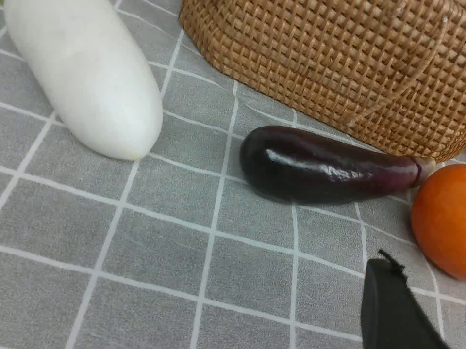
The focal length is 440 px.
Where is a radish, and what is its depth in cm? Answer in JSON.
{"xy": [81, 52], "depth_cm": 21.8}
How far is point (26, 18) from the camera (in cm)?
22.2
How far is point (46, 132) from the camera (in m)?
0.236
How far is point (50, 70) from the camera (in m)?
0.217
